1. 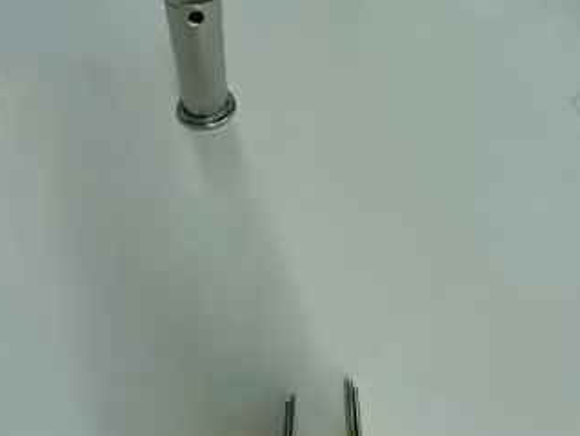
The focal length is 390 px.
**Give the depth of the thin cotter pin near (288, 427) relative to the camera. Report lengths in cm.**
11.4cm

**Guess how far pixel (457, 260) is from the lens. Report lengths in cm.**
15.0cm

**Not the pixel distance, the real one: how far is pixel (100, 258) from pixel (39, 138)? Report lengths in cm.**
8.1cm

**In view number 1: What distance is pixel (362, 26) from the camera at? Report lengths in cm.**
21.8cm

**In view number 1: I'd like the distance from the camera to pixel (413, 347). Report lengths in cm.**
13.2cm

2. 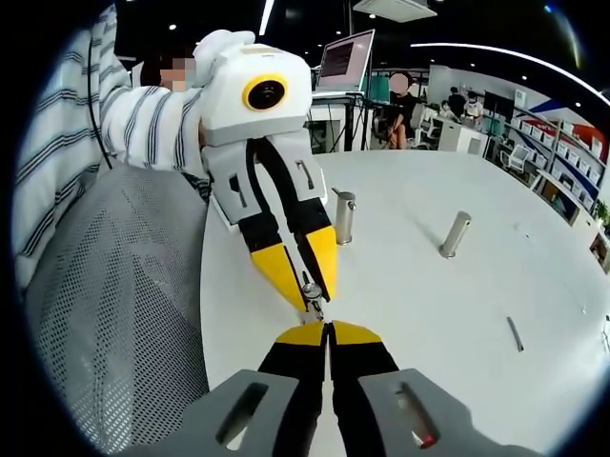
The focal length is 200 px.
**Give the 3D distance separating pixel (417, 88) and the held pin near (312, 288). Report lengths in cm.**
620.3cm

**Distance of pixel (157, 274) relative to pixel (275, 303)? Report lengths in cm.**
14.5cm

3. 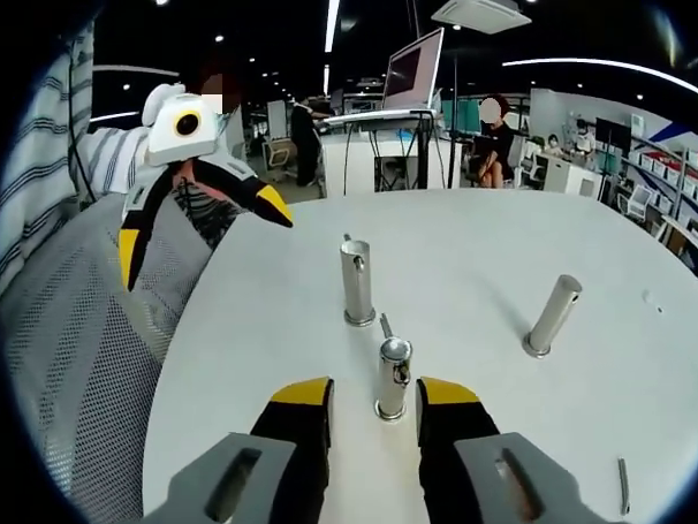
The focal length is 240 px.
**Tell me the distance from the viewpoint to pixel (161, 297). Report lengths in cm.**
21.6cm

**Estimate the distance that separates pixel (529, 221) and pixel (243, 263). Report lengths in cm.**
46.5cm

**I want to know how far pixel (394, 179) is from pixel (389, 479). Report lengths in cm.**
248.2cm

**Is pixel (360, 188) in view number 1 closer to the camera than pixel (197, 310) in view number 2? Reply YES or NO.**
YES

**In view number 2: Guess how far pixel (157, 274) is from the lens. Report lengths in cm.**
17.4cm

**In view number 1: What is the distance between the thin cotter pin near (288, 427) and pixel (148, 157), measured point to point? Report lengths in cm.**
12.3cm

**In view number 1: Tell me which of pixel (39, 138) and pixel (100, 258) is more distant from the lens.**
Pixel (39, 138)

